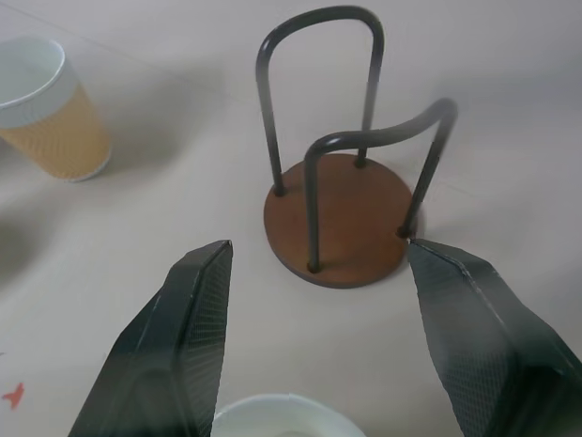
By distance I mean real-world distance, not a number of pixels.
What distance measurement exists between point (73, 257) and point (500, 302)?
10.60 inches

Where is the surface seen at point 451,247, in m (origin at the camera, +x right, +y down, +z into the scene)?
(0.038, 0.007, 0.088)

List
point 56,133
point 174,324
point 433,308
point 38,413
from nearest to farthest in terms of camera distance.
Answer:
point 174,324 < point 433,308 < point 38,413 < point 56,133

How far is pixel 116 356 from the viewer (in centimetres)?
6.0

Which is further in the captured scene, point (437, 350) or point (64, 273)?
point (64, 273)

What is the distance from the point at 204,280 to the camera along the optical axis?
0.244 ft

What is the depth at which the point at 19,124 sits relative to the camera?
23.5 centimetres

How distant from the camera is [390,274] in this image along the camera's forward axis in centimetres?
23.5

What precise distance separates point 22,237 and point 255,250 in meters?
0.17

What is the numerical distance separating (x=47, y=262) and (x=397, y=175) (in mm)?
256

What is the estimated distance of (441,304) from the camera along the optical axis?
8.2 centimetres

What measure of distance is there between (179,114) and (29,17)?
0.28 metres

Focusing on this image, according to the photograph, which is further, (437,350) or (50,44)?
(50,44)

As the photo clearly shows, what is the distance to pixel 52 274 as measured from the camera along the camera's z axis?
9.81 inches

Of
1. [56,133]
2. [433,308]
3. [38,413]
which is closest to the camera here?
[433,308]

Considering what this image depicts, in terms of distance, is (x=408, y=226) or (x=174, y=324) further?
(x=408, y=226)

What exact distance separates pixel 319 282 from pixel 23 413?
7.29 inches

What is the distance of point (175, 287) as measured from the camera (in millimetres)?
71

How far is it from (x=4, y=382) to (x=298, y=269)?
0.19m

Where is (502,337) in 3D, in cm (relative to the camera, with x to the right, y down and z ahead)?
(3.6, 2.0, 6.3)

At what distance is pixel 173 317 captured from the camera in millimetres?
65

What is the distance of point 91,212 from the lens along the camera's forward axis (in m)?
0.28

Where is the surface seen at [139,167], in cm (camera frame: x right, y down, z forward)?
(-12.3, -4.1, 29.7)
